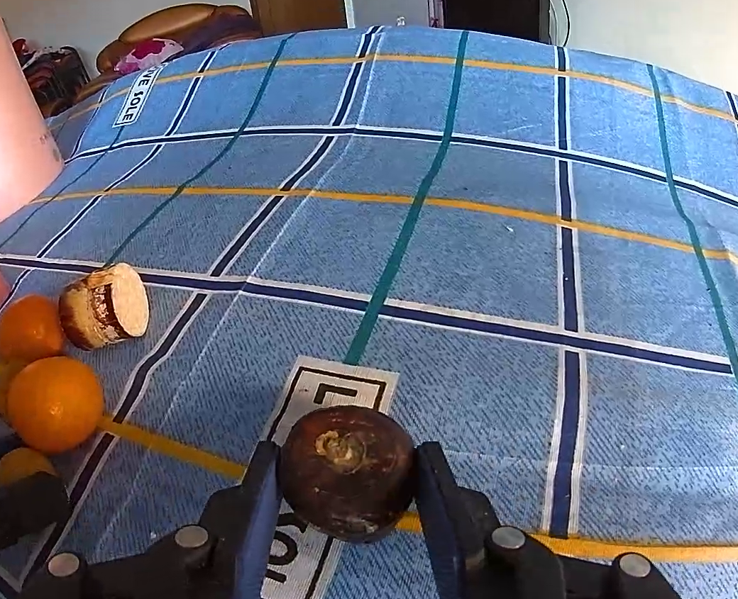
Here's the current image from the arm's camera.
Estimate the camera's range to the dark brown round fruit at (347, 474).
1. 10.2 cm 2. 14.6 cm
1.
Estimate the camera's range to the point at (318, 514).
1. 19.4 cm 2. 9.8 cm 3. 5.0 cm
2.
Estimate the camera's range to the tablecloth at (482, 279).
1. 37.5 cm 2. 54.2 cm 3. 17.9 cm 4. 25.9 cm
3.
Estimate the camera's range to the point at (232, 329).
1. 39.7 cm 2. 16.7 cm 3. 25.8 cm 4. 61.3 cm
2.
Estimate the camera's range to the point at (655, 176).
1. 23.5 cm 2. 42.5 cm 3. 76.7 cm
1.
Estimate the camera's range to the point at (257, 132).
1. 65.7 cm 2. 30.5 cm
2.
